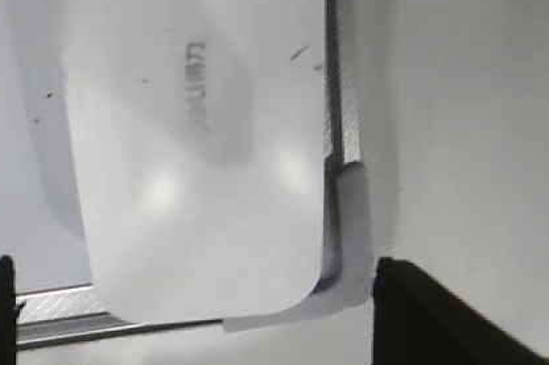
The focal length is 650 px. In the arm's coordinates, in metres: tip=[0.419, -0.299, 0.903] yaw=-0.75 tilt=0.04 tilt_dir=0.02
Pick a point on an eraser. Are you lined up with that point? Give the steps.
Eraser: at (195, 102)
Where the gripper would land: (183, 208)
Offset right in the picture ≈ 0.003 m
Offset up in the picture ≈ 0.027 m
Picture right, in the arm's axes = (cos(yaw), sin(yaw)) = (cos(-0.75), sin(-0.75)) = (0.732, -0.682)
Picture up, in the arm's axes = (-sin(yaw), cos(yaw)) = (0.682, 0.732)
Move = offset right × picture right + offset up × picture up = 0.003 × (0.732, -0.682) + 0.027 × (0.682, 0.732) = (0.021, 0.018) m
Goal = tip + move = (0.419, -0.299) + (0.021, 0.018) = (0.440, -0.281) m
Length of the move = √(0.021² + 0.018²) = 0.028 m
Lined up (within 0.02 m)? 0.028 ≥ 0.02, so no
